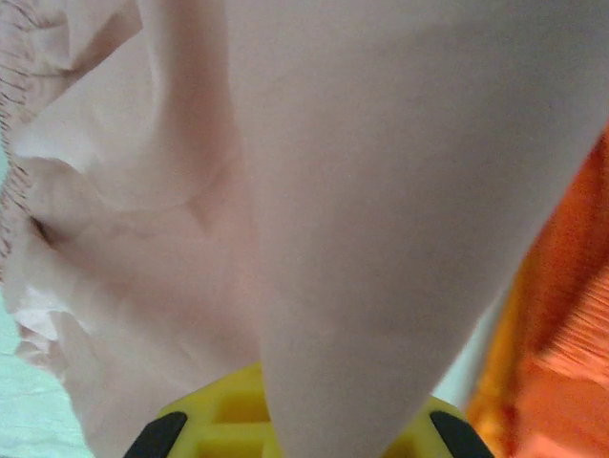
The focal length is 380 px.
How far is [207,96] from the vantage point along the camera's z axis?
4.88 inches

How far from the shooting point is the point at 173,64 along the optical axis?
0.12 m

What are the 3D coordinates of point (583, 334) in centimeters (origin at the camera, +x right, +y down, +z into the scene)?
(14.6, 5.5, 19.5)

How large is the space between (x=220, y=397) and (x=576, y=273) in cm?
21.1

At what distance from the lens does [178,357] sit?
0.460ft

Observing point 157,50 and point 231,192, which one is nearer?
point 157,50

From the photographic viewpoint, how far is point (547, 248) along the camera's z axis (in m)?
0.22

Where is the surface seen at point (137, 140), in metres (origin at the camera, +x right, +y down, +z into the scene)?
(-0.056, -0.030, 0.126)

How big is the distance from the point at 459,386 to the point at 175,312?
0.709ft

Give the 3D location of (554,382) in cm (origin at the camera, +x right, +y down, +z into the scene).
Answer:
(14.7, 9.0, 22.0)

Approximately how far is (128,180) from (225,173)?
0.117ft

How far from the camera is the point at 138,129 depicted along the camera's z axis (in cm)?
12.5

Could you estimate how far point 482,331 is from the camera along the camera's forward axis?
0.25 m

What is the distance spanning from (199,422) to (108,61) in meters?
0.12

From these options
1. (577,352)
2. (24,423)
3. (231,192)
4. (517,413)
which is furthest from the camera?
(24,423)

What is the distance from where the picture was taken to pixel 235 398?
70 mm

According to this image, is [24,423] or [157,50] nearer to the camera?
[157,50]

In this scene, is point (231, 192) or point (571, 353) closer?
point (231, 192)

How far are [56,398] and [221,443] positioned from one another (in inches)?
11.11

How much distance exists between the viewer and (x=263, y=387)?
72 mm

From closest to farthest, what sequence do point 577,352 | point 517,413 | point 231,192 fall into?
point 231,192
point 577,352
point 517,413

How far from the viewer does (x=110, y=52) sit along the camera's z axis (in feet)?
0.43

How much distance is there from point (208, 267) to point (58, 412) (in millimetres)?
226
